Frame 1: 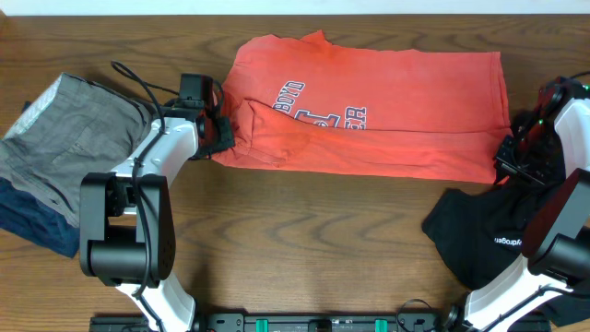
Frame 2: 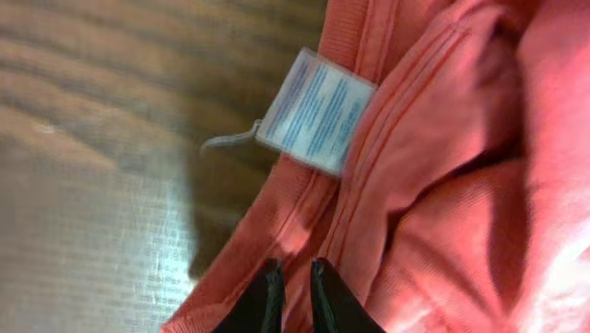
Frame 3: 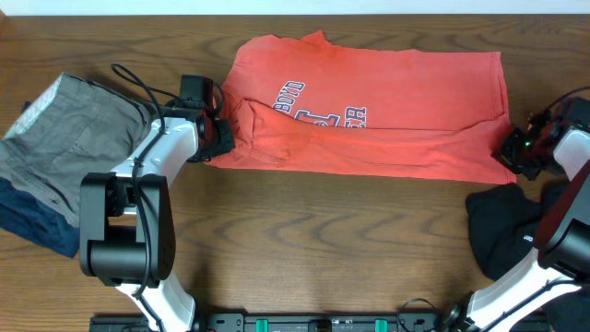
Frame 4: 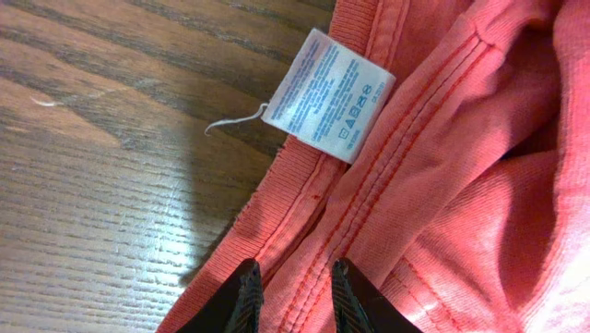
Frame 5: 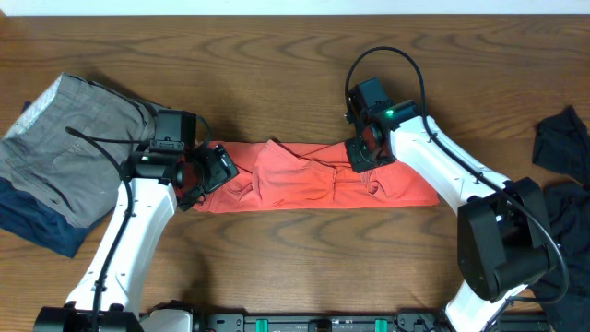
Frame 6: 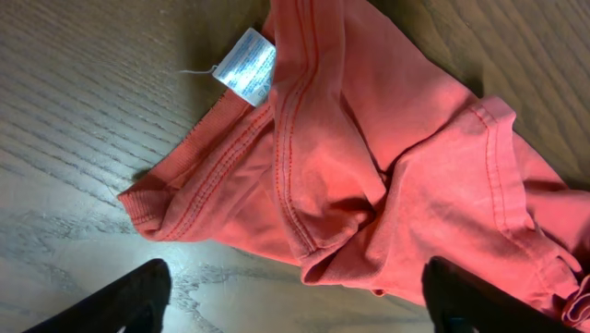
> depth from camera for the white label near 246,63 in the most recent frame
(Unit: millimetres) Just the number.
155
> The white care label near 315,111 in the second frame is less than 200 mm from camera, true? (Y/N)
Y
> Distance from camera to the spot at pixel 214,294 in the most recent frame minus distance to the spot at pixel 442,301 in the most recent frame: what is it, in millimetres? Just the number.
119
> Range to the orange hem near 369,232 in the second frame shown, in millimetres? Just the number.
102
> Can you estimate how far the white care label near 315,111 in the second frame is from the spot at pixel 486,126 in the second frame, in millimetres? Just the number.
59
